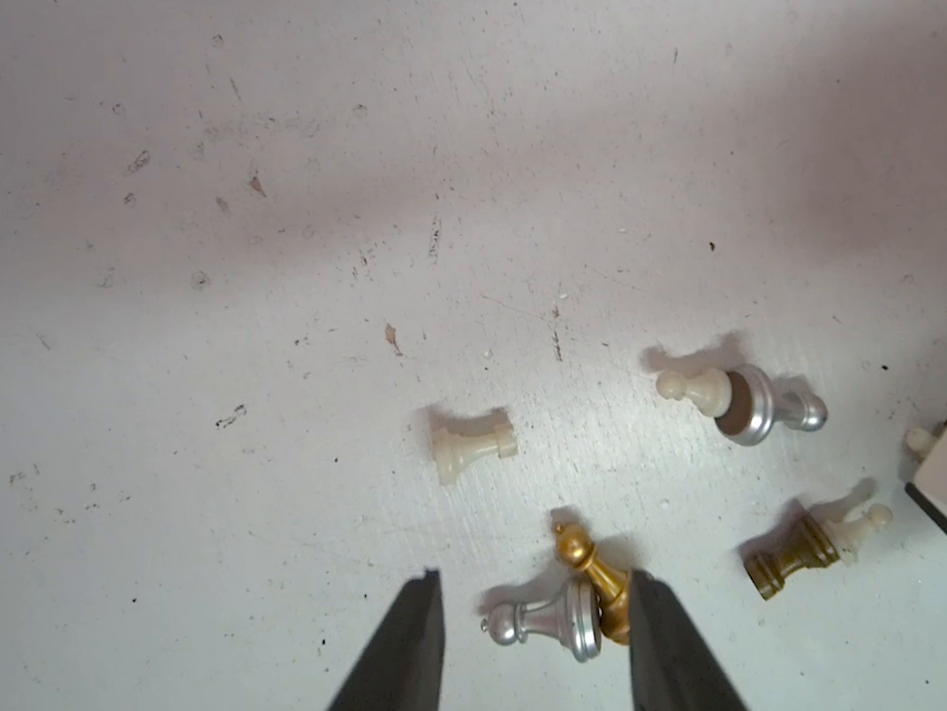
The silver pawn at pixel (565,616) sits 12.4 centimetres from the gripper's fingertips.
